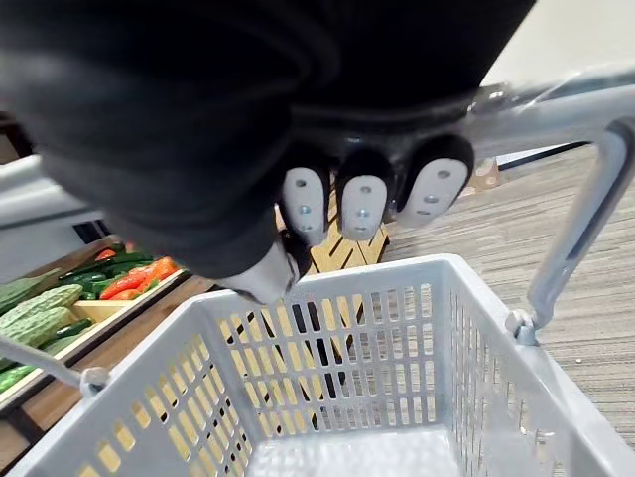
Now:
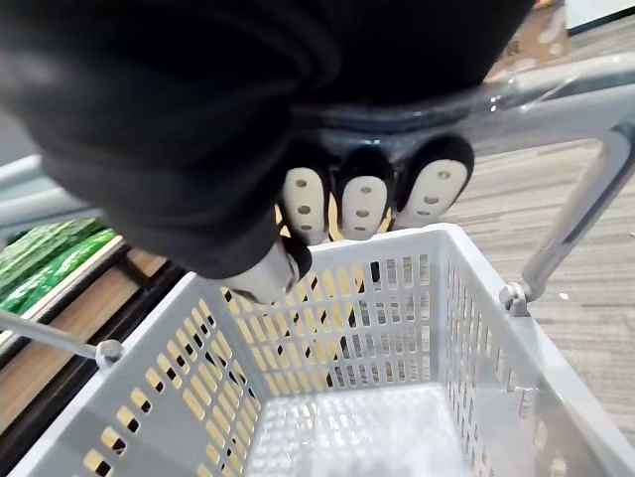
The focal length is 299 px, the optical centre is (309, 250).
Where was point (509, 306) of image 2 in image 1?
moved
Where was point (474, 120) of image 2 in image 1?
on the gripper
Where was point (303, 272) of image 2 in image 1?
on the gripper
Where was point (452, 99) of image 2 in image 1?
on the gripper
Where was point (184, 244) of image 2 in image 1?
on the gripper
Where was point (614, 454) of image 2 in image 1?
out of view
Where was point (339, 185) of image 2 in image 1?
on the gripper
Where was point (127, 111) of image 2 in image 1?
on the gripper
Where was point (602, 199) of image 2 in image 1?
on the gripper
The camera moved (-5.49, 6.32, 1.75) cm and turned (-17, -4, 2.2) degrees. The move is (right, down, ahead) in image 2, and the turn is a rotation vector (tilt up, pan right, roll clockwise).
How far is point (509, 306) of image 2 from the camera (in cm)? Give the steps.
Match in image 1: it moved, so can't triangulate
Estimated depth ≈ 14.5 cm
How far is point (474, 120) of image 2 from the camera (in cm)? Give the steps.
Match in image 1: it moves with the camera, so can't triangulate
Estimated depth ≈ 6.5 cm
